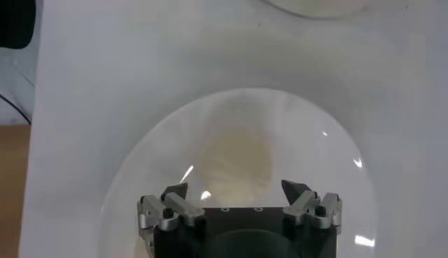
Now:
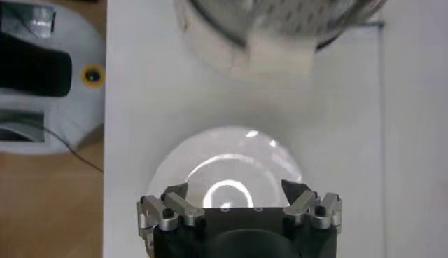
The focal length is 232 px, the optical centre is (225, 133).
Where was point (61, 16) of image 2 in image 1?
out of view
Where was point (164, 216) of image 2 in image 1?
on the gripper
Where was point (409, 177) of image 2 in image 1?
out of view
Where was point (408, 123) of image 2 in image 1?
out of view
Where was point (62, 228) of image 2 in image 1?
[16, 219]
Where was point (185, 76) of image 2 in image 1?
out of view
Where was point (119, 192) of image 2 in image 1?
[57, 188]
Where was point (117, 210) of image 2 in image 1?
[50, 222]
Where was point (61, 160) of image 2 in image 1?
[21, 136]
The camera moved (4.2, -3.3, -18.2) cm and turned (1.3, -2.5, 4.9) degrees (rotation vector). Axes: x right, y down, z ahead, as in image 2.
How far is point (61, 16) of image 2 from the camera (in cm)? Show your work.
In image 1: out of view, so can't triangulate
Depth: about 84.0 cm
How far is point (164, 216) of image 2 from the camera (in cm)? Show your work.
In image 1: it moves with the camera, so can't triangulate
Depth: about 15.0 cm
